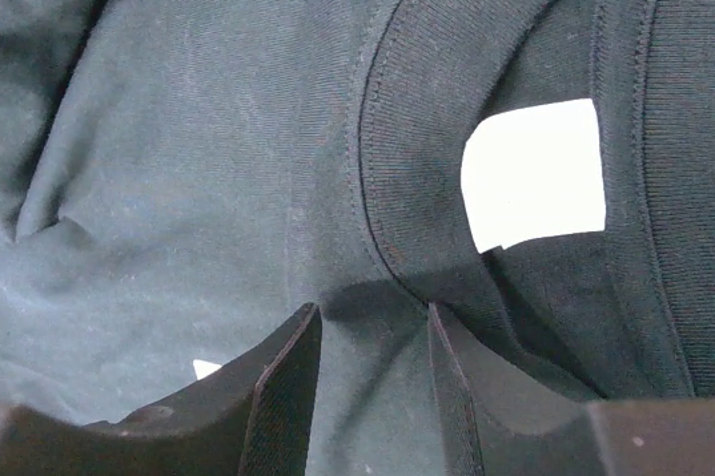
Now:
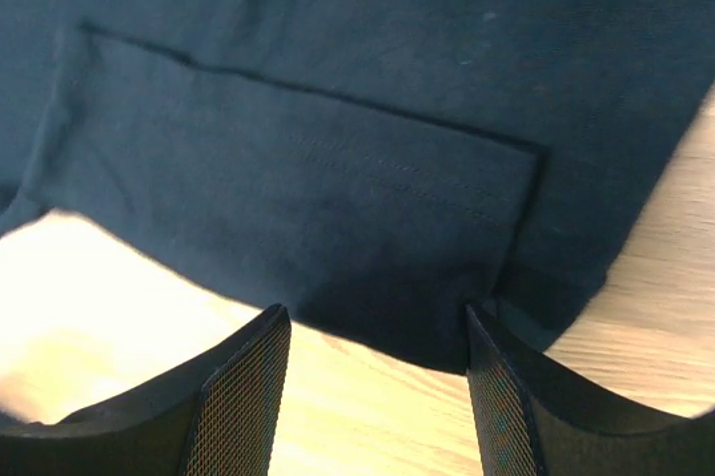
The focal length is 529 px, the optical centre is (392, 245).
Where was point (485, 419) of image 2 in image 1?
on the gripper
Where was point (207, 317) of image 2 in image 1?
out of view
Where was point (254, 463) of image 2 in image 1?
on the gripper
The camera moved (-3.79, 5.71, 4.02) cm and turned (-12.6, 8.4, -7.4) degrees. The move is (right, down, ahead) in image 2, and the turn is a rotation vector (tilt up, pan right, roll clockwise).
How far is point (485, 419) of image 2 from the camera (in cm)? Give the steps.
In image 1: it moves with the camera, so can't triangulate
Estimated depth ≈ 11.9 cm
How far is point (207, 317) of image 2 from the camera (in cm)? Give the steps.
In image 1: out of view, so can't triangulate
Estimated depth ≈ 23.7 cm
